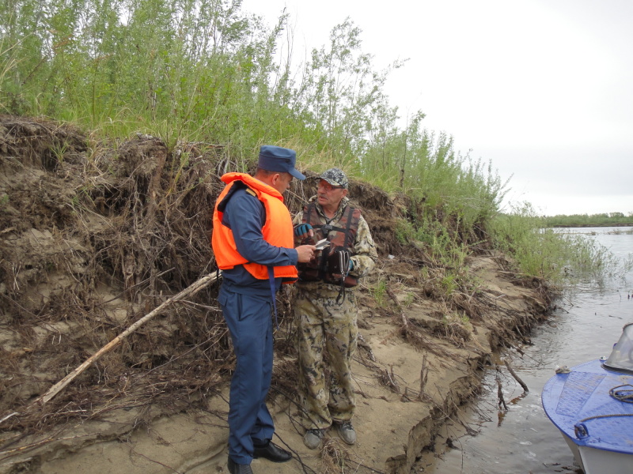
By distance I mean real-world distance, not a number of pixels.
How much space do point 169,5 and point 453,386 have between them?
21.3 ft

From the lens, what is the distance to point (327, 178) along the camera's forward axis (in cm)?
371

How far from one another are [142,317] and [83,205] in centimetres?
120

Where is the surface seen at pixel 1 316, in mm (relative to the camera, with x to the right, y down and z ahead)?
(-2390, 603, 3316)

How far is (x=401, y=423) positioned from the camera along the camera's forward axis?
421cm

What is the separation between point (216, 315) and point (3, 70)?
125 inches

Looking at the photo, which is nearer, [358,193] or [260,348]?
[260,348]

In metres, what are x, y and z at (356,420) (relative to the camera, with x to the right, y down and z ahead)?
(0.37, 1.72, 4.09)

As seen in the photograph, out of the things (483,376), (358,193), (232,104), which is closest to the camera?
(232,104)

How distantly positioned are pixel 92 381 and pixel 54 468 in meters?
0.73

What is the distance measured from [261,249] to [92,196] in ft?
7.45

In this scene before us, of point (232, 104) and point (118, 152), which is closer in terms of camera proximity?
point (118, 152)

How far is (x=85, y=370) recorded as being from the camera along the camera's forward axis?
3.34 metres

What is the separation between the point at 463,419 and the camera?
16.8 feet

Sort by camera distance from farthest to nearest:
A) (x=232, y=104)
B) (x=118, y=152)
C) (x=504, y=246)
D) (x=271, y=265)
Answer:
(x=504, y=246)
(x=232, y=104)
(x=118, y=152)
(x=271, y=265)

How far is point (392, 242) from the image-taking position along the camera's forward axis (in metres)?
9.04

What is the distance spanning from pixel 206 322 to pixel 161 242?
2.93 ft

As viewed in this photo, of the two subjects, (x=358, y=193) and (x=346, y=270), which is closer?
(x=346, y=270)

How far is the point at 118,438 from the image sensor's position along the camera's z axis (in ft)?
9.98

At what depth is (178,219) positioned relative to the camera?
174 inches

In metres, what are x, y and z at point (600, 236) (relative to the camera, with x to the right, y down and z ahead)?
(22.25, -0.03, 34.22)

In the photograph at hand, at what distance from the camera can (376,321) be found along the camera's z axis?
6.31 metres

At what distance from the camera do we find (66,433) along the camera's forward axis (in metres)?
2.88
